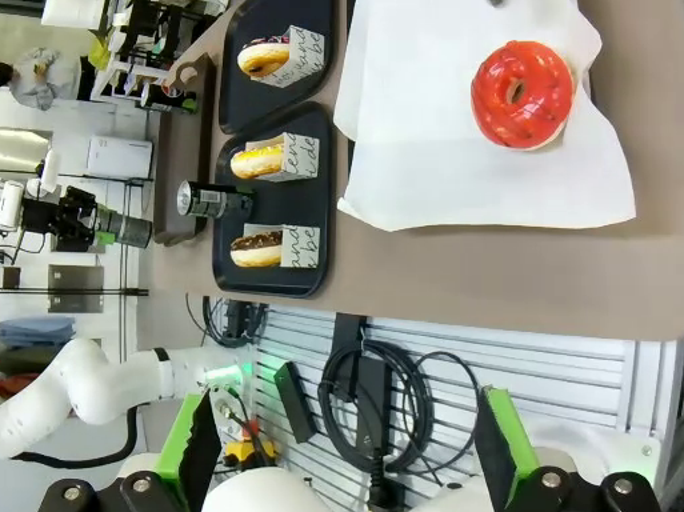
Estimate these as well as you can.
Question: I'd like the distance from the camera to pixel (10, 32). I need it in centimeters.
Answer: 317 centimeters.

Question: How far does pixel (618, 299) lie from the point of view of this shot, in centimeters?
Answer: 33 centimeters.

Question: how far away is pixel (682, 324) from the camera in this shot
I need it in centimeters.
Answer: 29 centimeters.

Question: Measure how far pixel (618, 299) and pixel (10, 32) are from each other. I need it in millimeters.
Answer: 4646 millimeters.

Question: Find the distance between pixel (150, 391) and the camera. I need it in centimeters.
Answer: 98 centimeters.

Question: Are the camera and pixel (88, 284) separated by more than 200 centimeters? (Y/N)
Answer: Y.

